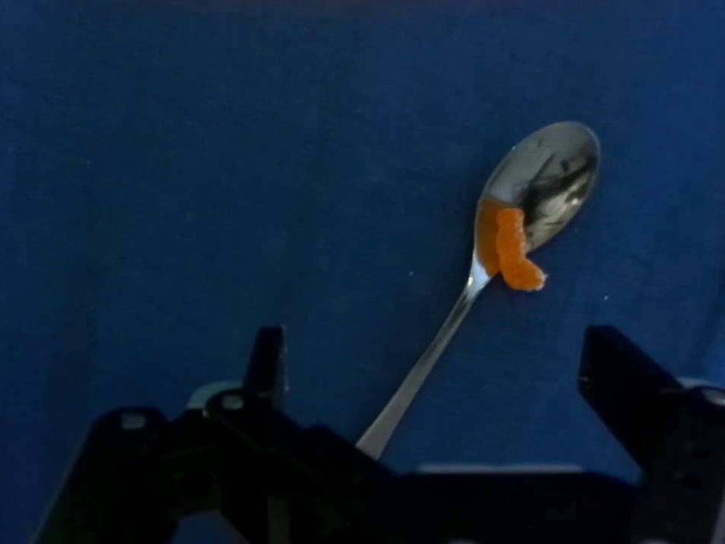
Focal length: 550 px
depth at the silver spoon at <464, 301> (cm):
21.8
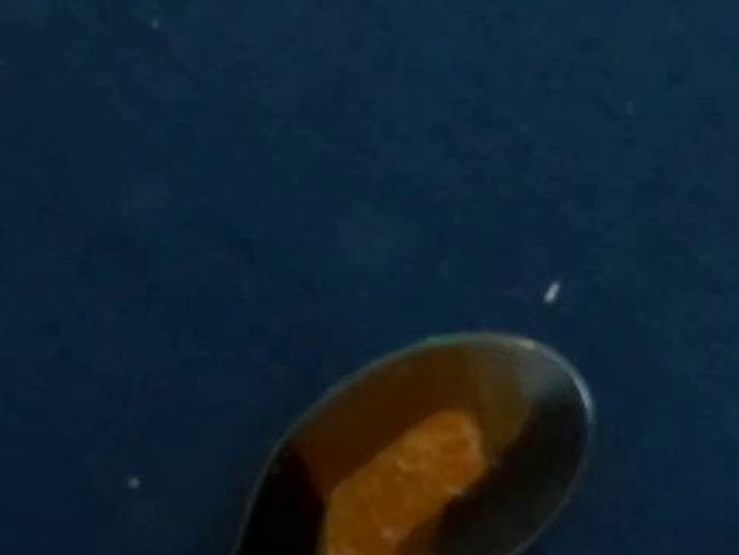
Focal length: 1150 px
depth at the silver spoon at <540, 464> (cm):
16.2
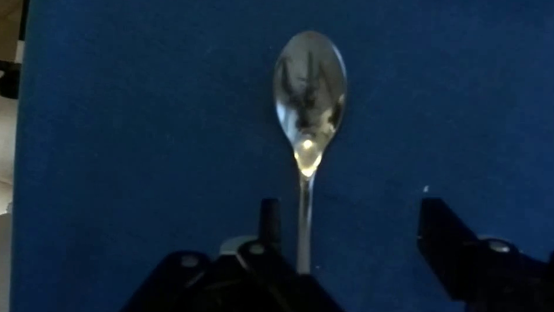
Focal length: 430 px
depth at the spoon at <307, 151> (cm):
20.2
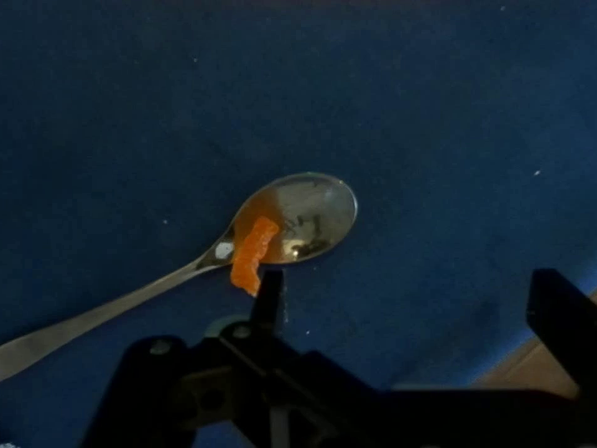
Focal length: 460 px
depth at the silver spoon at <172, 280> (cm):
19.8
